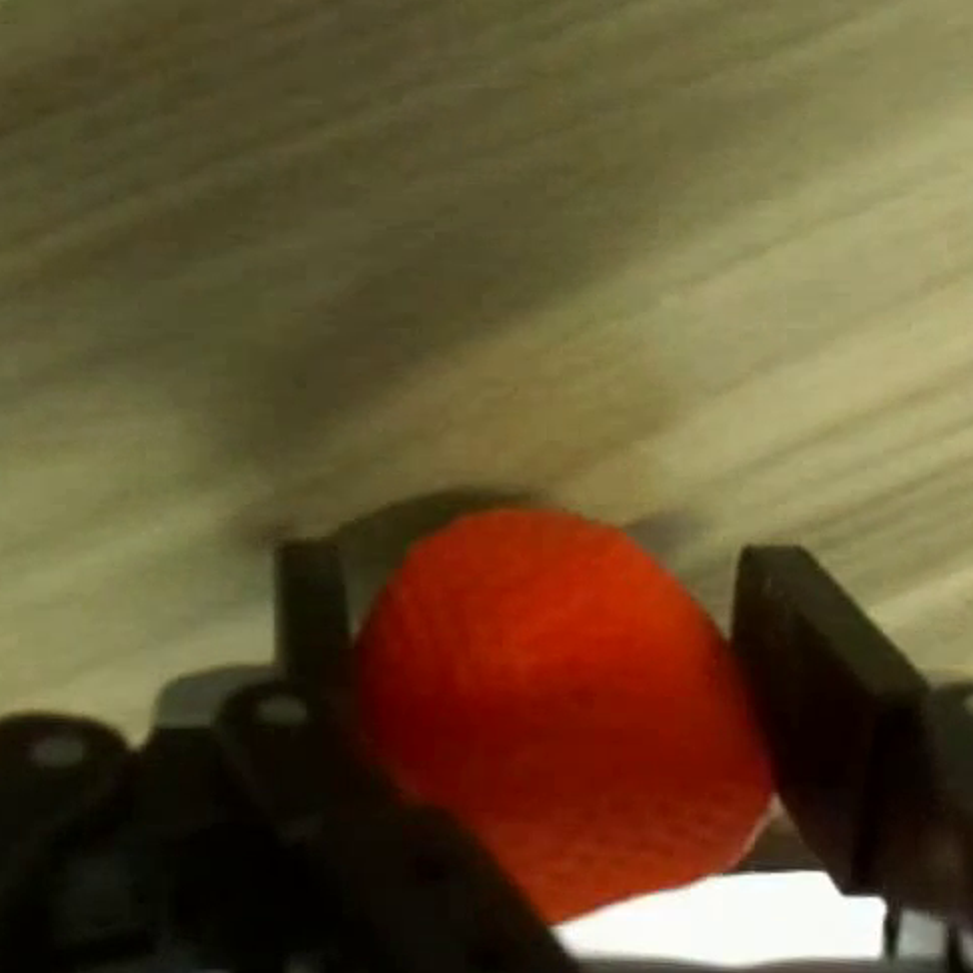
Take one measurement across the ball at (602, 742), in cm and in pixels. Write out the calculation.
Physical size: about 4.6 cm
Edges: (403, 559), (733, 862)
Size in the image = sqrt((733 - 403)^2 + (862 - 559)^2) = 448 px
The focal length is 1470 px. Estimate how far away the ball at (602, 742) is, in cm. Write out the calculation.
Depth = focal length * physical size / size in the image = 1470 * 4.6 / 448 = 15.1 cm
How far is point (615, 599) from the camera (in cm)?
15.6
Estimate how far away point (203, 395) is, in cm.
17.1
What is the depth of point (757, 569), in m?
0.16
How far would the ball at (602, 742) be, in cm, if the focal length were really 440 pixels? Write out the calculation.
Depth = focal length * physical size / size in the image = 440 * 4.6 / 448 = 4.5 cm
